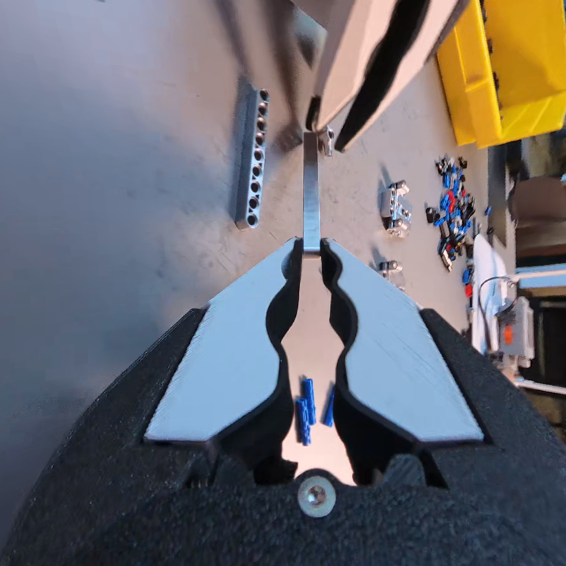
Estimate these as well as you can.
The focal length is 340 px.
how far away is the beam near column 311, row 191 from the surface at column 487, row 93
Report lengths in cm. 29.9 cm
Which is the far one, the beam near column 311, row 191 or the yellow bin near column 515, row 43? the yellow bin
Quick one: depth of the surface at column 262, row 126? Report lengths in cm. 16.8 cm
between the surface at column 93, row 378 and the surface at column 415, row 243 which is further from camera the surface at column 415, row 243
